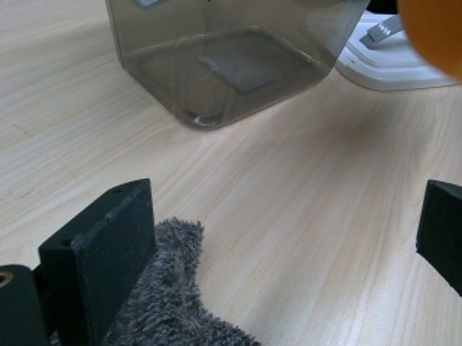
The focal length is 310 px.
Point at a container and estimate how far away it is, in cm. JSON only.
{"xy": [223, 55], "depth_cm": 19.9}
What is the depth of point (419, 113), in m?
0.34
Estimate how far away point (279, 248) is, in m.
0.20
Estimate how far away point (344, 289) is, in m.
0.19
